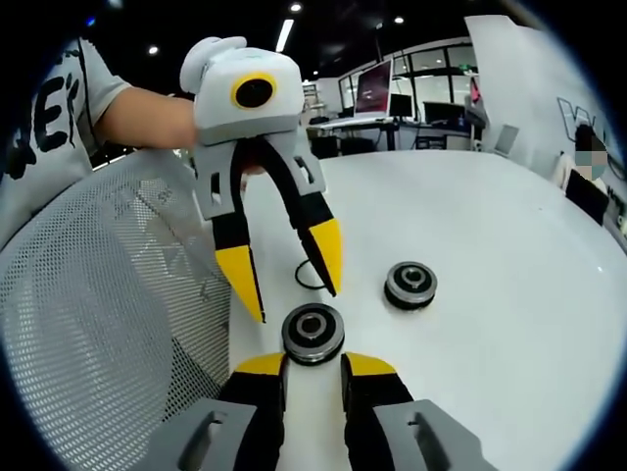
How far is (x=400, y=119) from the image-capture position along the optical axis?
2091 millimetres

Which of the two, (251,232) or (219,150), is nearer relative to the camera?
(219,150)

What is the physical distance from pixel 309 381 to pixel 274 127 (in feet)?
0.570

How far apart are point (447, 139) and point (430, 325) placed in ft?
7.507

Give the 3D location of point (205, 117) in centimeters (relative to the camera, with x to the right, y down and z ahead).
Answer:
(-6.7, -8.2, 9.4)

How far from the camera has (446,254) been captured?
18.7 centimetres

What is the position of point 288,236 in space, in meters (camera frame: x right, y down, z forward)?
(-0.032, -0.017, 0.251)

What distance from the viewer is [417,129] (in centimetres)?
153.3

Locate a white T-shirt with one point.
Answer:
[39, 148]

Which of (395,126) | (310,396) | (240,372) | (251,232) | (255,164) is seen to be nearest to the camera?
(240,372)

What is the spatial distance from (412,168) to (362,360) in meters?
0.468

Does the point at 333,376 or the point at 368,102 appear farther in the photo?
the point at 368,102

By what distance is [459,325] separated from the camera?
124 mm

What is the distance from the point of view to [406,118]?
2.084 m

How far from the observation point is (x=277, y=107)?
4.31 inches

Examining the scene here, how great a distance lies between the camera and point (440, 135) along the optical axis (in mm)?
1573

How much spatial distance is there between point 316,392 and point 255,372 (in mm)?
50

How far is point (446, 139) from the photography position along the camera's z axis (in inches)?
62.67
